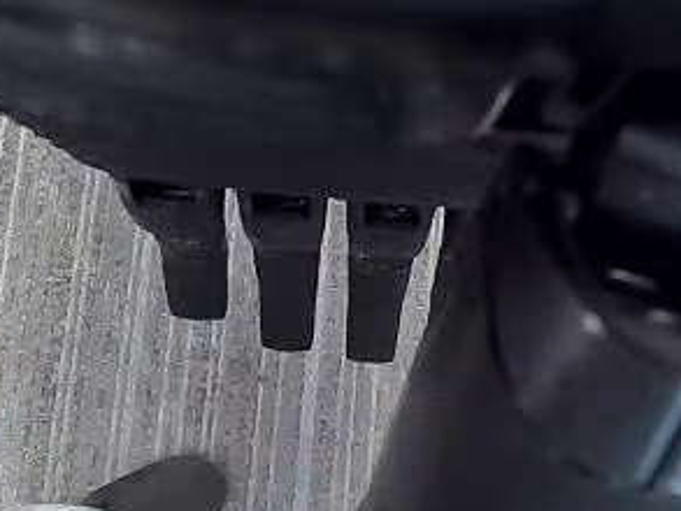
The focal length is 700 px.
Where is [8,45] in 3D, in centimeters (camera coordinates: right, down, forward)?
(-2.4, -1.5, 5.6)

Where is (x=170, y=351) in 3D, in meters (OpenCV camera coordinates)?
(-0.138, 0.081, 0.588)

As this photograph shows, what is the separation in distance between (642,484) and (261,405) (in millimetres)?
559

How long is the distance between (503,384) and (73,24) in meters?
0.040

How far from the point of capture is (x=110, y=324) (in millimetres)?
588

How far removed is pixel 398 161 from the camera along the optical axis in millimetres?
71

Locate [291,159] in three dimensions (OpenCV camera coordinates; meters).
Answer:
(-0.005, -0.010, 0.077)

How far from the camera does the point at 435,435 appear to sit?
0.191 feet

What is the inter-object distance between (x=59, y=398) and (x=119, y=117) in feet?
1.830

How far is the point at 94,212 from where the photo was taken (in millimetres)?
606

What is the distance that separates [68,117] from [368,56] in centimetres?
2.9

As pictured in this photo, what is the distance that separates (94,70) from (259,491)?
561 millimetres

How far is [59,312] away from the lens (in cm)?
58.5

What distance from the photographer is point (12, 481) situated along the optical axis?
21.67 inches

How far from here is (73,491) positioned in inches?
21.71

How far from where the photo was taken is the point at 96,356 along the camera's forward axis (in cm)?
58.1

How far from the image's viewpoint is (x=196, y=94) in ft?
0.199

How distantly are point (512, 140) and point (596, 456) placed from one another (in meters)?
0.028
